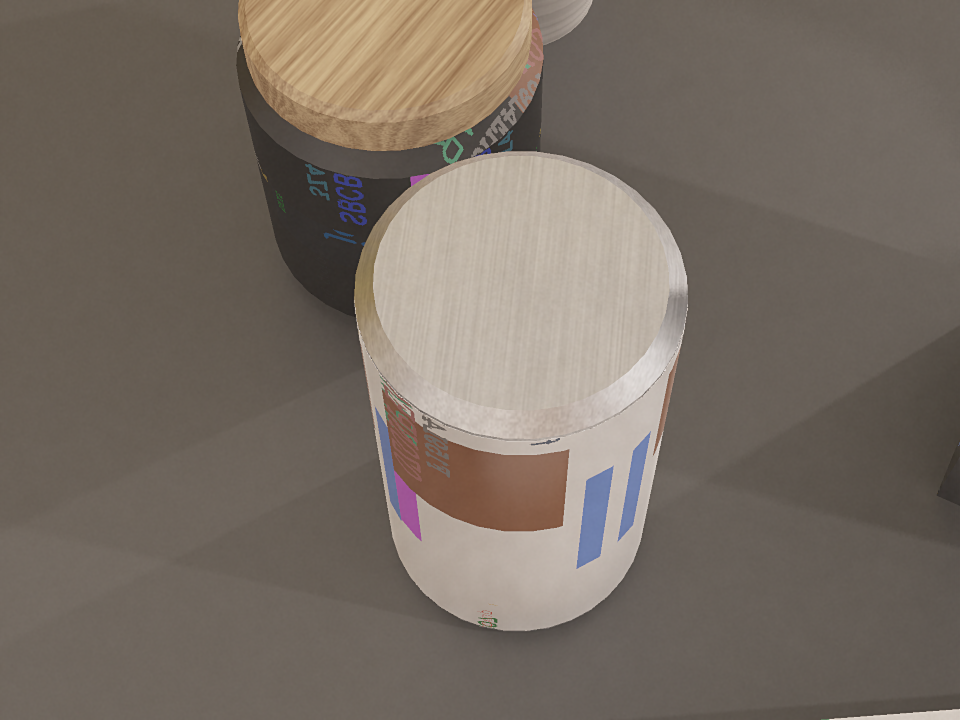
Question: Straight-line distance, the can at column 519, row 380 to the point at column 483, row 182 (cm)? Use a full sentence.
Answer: The direct distance between the can at column 519, row 380 and the point at column 483, row 182 works out to 4.6 centimeters.

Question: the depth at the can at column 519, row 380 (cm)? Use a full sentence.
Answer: As far as I can tell, the can at column 519, row 380 is 29.9 centimeters from the camera.

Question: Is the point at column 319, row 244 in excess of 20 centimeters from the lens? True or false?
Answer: true

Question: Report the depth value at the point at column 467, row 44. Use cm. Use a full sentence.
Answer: Along the camera's viewing axis, the point at column 467, row 44 is 36.9 centimeters out.

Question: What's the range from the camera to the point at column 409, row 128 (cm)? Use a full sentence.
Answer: From the viewpoint of this photo, the point at column 409, row 128 is 36.5 centimeters away.

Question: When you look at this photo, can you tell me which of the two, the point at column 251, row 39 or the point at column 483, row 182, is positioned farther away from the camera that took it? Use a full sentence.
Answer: Comparing the point at column 251, row 39 with the point at column 483, row 182, the object at greater depth is the point at column 251, row 39.

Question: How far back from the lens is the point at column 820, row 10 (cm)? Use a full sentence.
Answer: The estimated depth of the point at column 820, row 10 from the camera is 49.6 centimeters.

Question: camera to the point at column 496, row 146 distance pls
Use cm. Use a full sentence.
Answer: The z-distance from the camera to the point at column 496, row 146 is 38.3 centimeters.

